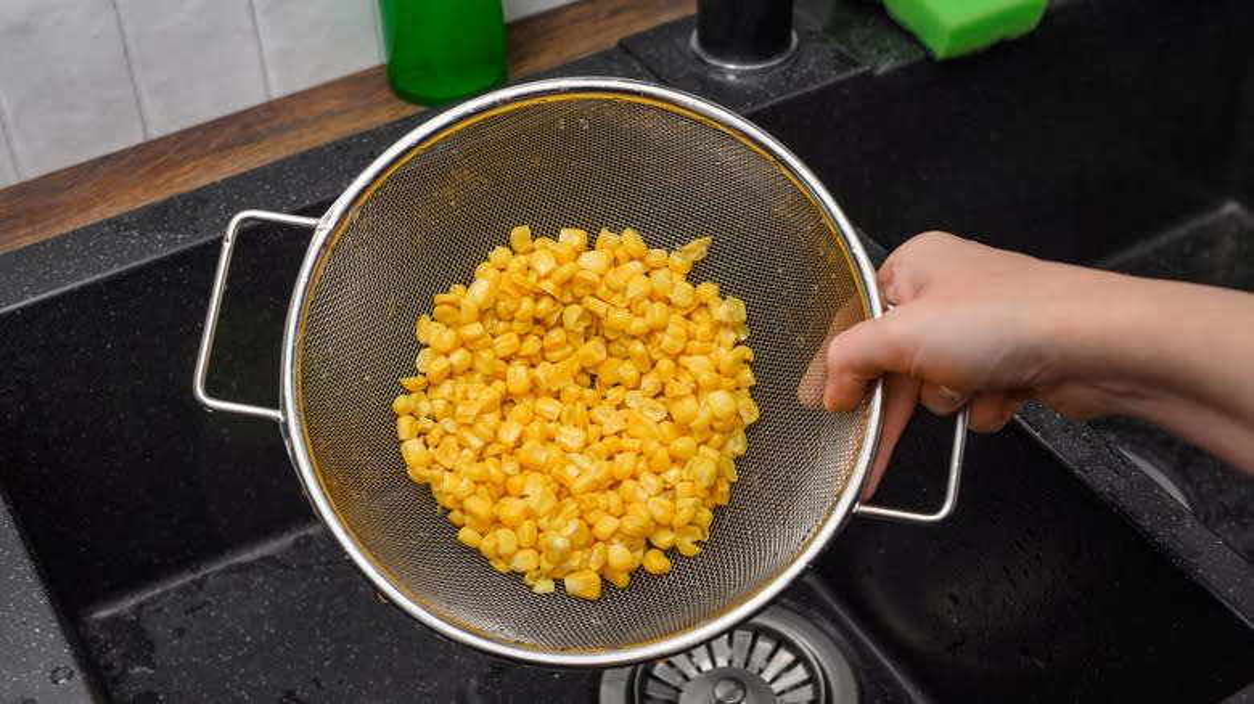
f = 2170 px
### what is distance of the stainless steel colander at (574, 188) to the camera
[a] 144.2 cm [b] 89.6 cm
[b] 89.6 cm

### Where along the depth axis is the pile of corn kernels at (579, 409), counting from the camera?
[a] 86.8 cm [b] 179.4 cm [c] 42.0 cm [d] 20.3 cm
[a] 86.8 cm

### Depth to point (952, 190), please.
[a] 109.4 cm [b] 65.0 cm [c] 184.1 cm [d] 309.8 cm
[a] 109.4 cm

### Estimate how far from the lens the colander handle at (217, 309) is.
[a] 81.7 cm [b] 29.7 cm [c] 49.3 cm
[a] 81.7 cm

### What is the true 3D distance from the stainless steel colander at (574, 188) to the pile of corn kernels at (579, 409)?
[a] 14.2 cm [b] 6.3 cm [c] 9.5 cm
[c] 9.5 cm

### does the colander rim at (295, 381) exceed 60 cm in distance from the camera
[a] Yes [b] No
[a] Yes

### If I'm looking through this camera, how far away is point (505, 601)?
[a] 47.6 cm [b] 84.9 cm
[b] 84.9 cm

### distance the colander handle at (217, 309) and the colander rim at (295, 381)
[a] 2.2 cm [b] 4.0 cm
[b] 4.0 cm

